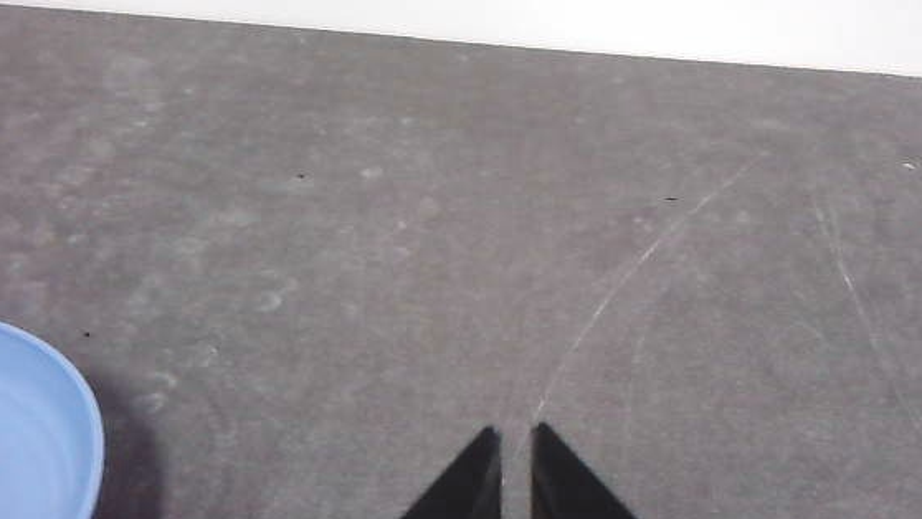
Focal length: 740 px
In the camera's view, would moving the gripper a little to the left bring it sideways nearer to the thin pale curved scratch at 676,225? no
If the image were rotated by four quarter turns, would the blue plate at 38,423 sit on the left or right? left
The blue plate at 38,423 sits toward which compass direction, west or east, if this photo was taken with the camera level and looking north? west
